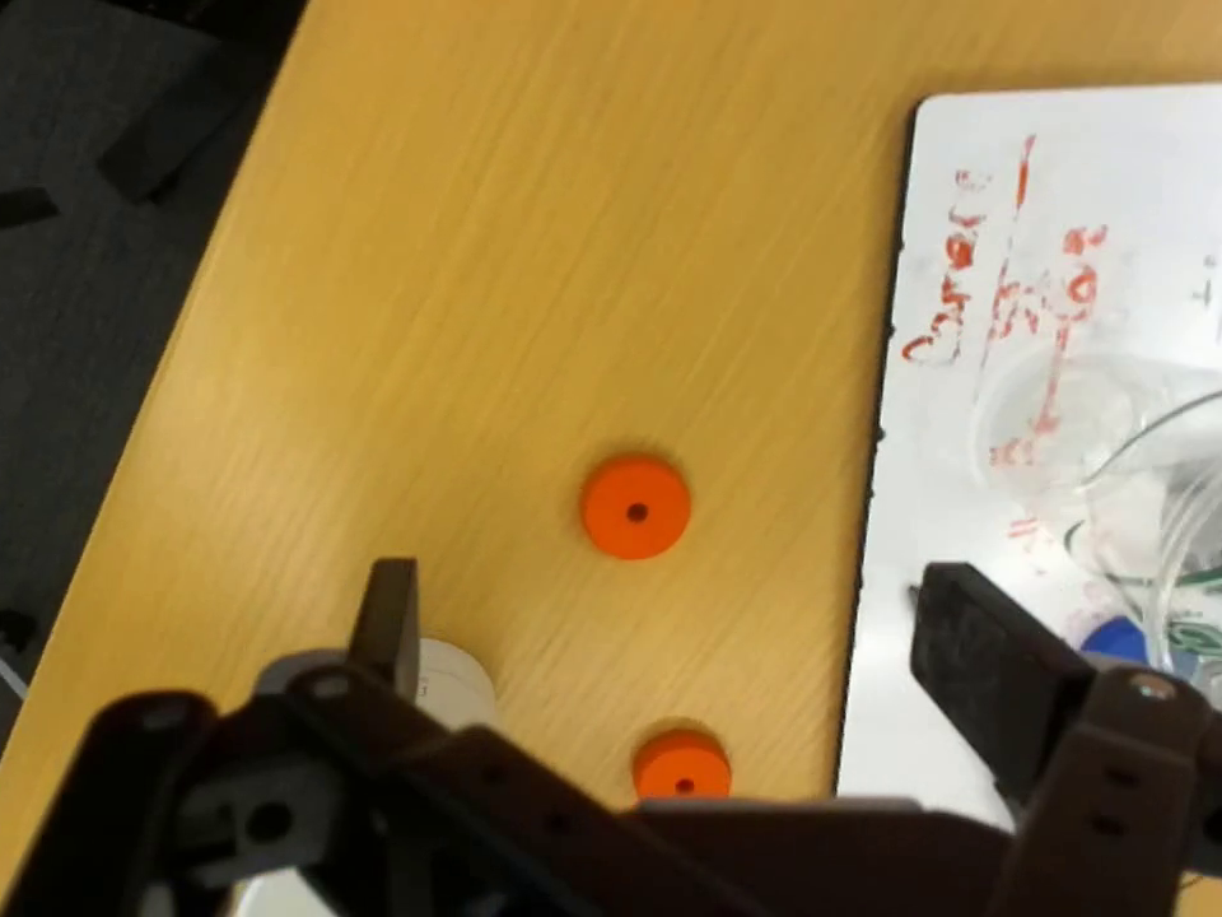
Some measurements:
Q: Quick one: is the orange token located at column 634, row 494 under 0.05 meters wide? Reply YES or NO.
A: YES
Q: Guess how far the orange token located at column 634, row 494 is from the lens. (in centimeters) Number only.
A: 31.3
